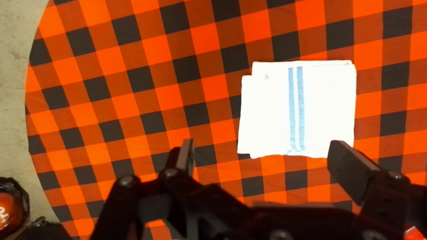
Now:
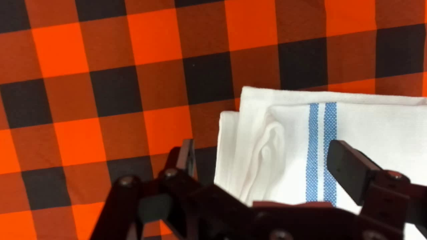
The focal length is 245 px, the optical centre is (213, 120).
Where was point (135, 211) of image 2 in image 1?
on the gripper
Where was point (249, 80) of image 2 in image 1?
[257, 58]
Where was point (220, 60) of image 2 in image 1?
[240, 48]
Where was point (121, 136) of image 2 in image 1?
[190, 93]
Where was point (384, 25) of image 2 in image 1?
[330, 21]
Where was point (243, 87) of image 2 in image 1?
[253, 62]
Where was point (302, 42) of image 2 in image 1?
[284, 34]
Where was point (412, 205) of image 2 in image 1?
on the gripper
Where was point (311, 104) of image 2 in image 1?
[289, 68]
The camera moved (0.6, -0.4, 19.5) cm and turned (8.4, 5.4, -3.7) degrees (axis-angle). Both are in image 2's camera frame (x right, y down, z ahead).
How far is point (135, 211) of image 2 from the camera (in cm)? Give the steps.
Match in image 1: it moves with the camera, so can't triangulate
Estimated depth: about 8.9 cm
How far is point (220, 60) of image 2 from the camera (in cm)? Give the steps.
Match in image 1: (240, 48)
Lens distortion: small
Corrected for the turn = (240, 48) rotated by (-8.4, -5.4, 3.7) degrees = (220, 87)
Disparity in y = 87 - 60 = 27 px
Pixels from centre = 87 - 120 = -33 px
Depth = (focal length * move down - pixels from centre * move ahead) / disparity = (245 * (-0.4) - (-33) * 19.5) / 27 = (-98 - (-643.5)) / 27 = 545.5 / 27 = 20.2 cm
